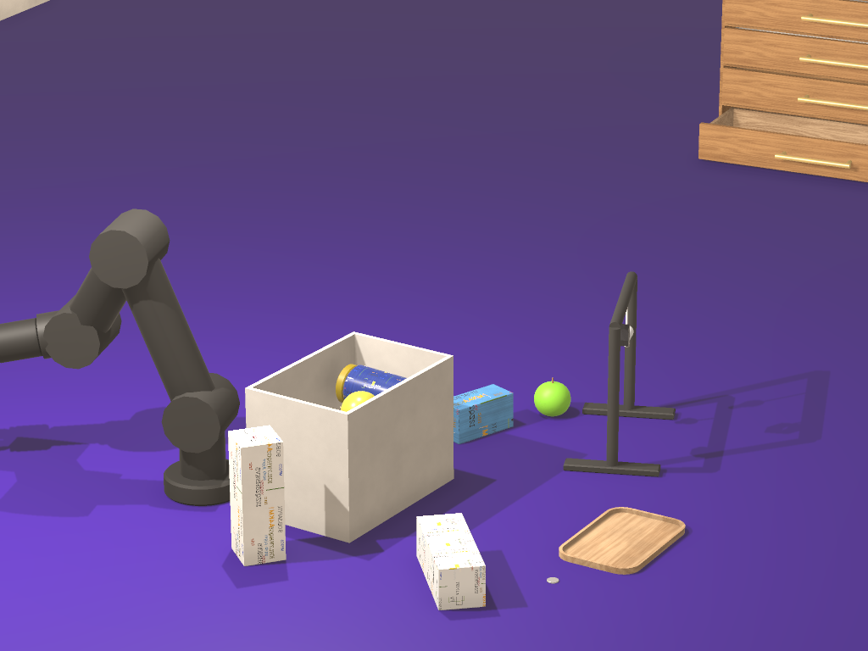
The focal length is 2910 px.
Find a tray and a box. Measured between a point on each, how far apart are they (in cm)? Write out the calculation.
Tray: pixel (621, 540), depth: about 460.3 cm
Box: pixel (481, 413), depth: about 498.5 cm
Offset in the image plane: about 28.7 cm
Depth offset = 498.5 - 460.3 = 38.2 cm
Straight-line distance = sqrt(offset in the image plane^2 + depth offset^2) = sqrt(28.7^2 + 38.2^2) = 47.8 cm
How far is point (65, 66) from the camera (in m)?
7.197
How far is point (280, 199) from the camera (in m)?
6.216
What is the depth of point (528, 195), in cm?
623.7
